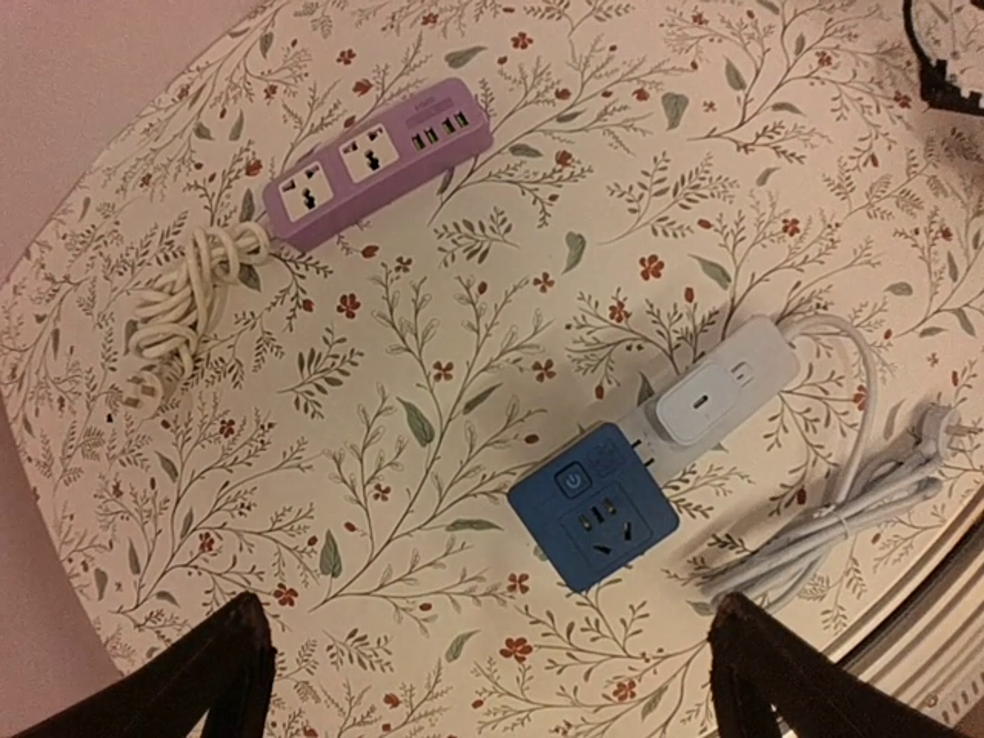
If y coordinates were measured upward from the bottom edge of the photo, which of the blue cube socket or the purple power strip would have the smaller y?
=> the blue cube socket
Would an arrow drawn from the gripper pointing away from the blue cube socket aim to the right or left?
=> left
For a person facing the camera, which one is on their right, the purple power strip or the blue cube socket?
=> the purple power strip
